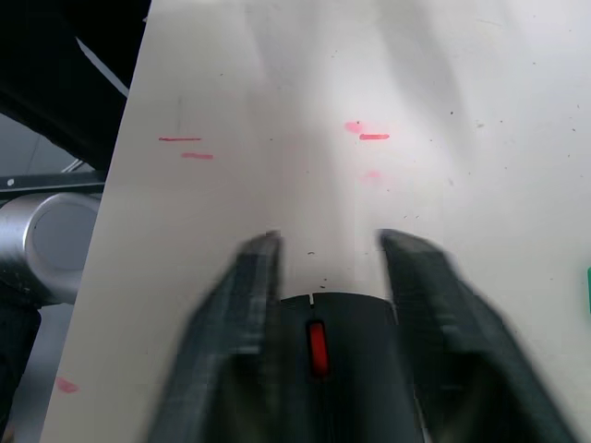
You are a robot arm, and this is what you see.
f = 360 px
Question: Which is nearest the camera out of the spot at pixel (x=301, y=77) and the spot at pixel (x=453, y=194)? Use a full sentence.
Answer: The nearer to the camera, of the spot at pixel (x=301, y=77) and the spot at pixel (x=453, y=194), is the spot at pixel (x=453, y=194).

Question: I want to know how far the spot at pixel (x=257, y=156) is from the camera. Use a full sentence.
Answer: The depth of the spot at pixel (x=257, y=156) is 0.17 m.

Question: How much distance separates the camera from the spot at pixel (x=303, y=386)? Use a full sentence.
Answer: The spot at pixel (x=303, y=386) is at a depth of 0.09 m.

Question: What's the camera's distance to the spot at pixel (x=369, y=147)? Use a full sentence.
Answer: Measured from the camera, the spot at pixel (x=369, y=147) is 0.17 m away.

